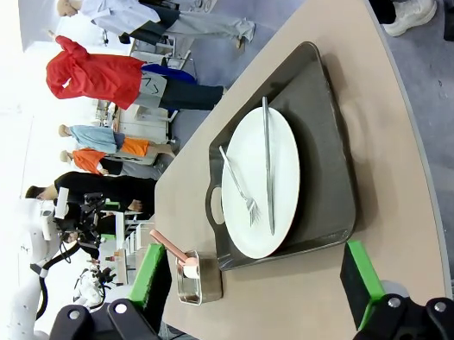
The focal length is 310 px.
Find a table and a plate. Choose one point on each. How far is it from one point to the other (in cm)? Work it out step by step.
Table: at (391, 110), depth ≈ 33.3 cm
Plate: at (261, 185), depth ≈ 52.6 cm
Offset across the image ≈ 17.5 cm
Depth offset = 52.6 − 33.3 = 19.3 cm
Total distance = √(offset across the image² + depth offset²) = √(17.5² + 19.3²) = 26.1 cm
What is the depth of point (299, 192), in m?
0.45
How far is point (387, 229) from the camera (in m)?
0.32
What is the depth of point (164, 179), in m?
1.19
